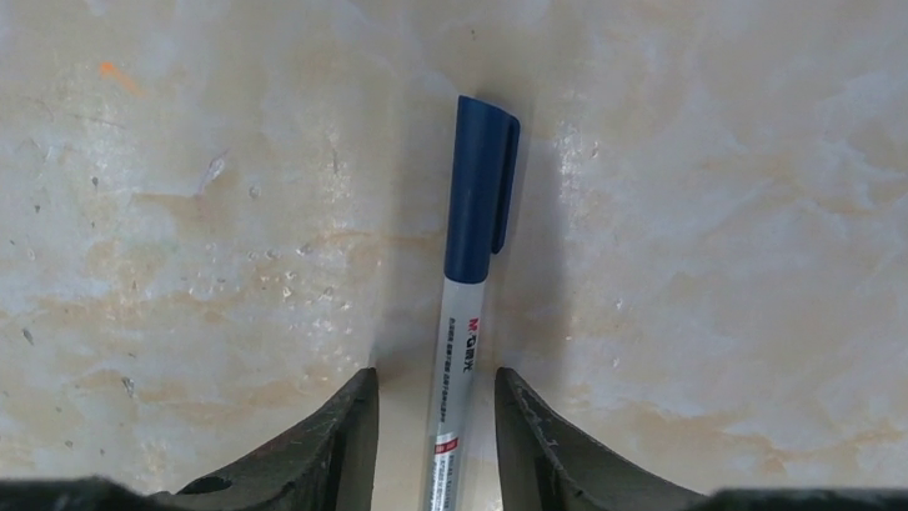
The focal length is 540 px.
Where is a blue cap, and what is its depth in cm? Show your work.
Location: (486, 128)
Opposite edges: (474, 282), (489, 106)
Span in the image = √((489 - 474)² + (282 - 106)²) = 177 px
Actual span ≈ 4.0 cm
Distance from the camera = focal length × actual span / span in the image = 540 × 4.0 / 177 = 12.2 cm
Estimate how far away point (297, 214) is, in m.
0.136
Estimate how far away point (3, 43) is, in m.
0.123
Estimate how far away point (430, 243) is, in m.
0.137
